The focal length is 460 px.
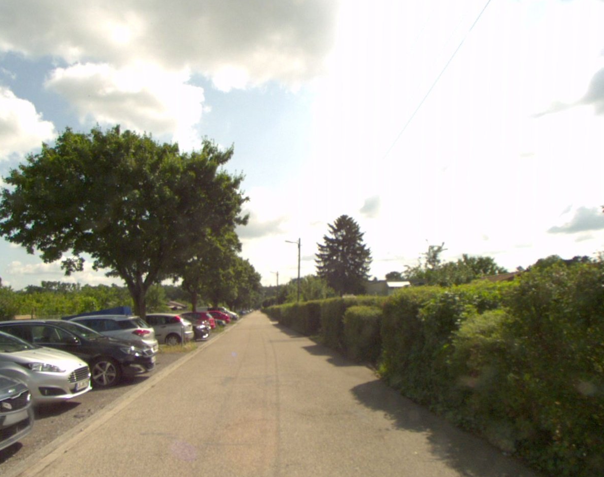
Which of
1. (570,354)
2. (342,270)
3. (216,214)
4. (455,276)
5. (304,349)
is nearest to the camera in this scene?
(570,354)

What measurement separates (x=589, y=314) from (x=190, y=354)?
14177 millimetres

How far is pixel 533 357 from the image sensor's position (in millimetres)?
4119

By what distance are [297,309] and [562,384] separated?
25881mm

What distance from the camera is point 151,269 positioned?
51.8 feet

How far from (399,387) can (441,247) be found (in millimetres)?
24658

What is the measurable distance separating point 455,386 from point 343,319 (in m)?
9.41

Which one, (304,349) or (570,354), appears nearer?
(570,354)

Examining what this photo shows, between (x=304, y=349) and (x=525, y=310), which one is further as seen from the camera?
(x=304, y=349)

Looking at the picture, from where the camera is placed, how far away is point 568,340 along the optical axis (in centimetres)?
356

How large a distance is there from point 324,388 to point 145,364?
3799mm

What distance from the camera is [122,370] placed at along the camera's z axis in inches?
346

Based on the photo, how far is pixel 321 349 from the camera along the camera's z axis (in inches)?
655

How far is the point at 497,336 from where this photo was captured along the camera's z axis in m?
4.89

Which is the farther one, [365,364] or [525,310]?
[365,364]

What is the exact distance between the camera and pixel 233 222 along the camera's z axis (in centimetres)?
1584

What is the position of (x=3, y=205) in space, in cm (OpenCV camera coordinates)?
(-1032, -114, 1529)

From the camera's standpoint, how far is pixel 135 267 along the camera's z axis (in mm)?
15806

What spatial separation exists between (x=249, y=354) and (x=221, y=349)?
295 centimetres

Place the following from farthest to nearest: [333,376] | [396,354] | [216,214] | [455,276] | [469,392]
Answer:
[455,276], [216,214], [333,376], [396,354], [469,392]

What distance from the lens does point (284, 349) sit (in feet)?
55.5

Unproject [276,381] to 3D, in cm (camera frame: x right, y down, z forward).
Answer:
(-60, 314, 984)

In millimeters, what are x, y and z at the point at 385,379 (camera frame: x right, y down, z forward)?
(1613, 2774, 8948)
